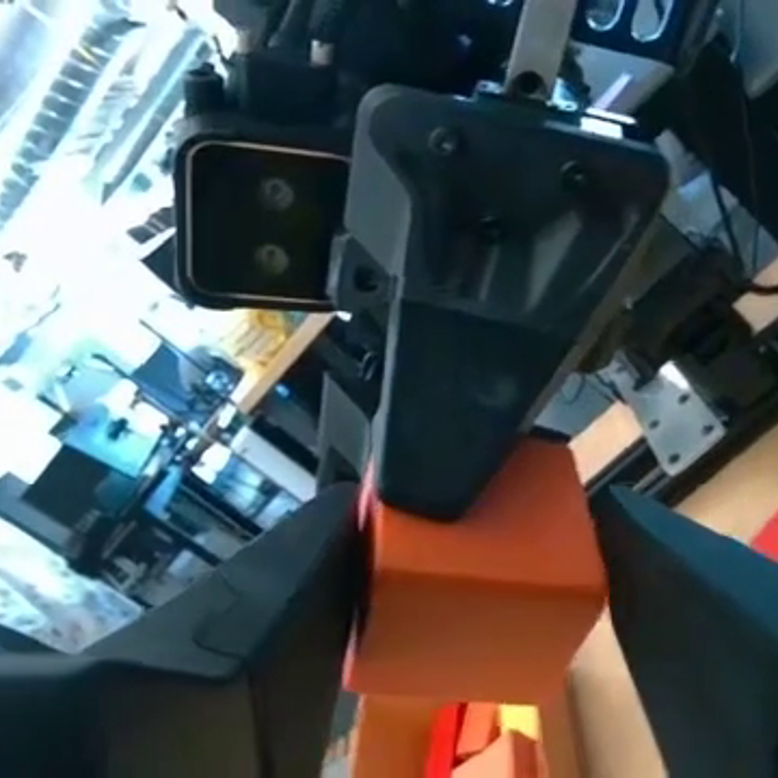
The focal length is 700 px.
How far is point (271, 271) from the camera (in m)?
0.188
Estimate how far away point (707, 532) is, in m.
0.084
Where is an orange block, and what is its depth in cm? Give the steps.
Position in the image: (489, 582)
Endpoints: (372, 559), (603, 577)
Span in the image = √((603 − 372)² + (577 − 559)²) = 232 px
Physical span ≈ 3.0 cm
Distance from the camera = focal length × physical span ÷ span in the image = 700 × 3.0 ÷ 232 = 9.1 cm
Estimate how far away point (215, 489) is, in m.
4.327
